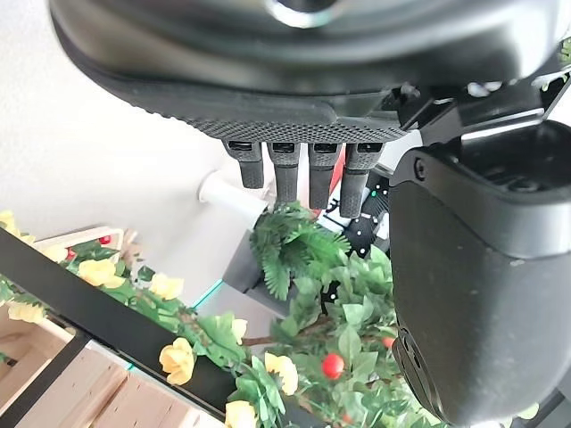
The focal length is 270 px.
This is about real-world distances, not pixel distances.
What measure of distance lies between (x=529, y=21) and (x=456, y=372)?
0.250ft

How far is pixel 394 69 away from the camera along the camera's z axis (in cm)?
5.0

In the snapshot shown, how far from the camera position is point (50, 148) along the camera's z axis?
81.5 cm

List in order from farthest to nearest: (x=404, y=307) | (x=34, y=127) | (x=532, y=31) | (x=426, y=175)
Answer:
(x=34, y=127) > (x=404, y=307) > (x=426, y=175) > (x=532, y=31)

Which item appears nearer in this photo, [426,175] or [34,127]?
[426,175]

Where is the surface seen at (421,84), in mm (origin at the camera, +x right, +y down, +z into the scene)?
(23, -27, 53)

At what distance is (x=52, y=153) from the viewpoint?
0.823 metres

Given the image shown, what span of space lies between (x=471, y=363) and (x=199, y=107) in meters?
0.087

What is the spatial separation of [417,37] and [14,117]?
1025 millimetres

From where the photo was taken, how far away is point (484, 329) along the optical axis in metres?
0.061

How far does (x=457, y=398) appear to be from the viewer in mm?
73

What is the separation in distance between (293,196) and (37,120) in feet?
3.140

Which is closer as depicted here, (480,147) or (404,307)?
(480,147)

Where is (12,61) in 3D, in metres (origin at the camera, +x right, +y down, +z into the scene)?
(-0.689, -0.384, 0.629)

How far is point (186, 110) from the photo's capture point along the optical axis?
0.062 m

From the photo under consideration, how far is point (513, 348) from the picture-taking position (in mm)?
61

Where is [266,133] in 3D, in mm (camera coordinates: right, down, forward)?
(-11, -30, 91)

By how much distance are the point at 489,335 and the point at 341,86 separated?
0.063m

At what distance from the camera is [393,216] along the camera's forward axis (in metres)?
0.085

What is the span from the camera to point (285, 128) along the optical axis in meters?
0.088

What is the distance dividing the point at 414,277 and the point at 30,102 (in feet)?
3.392

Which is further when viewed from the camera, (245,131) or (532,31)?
(245,131)

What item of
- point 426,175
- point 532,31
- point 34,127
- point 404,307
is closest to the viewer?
point 532,31
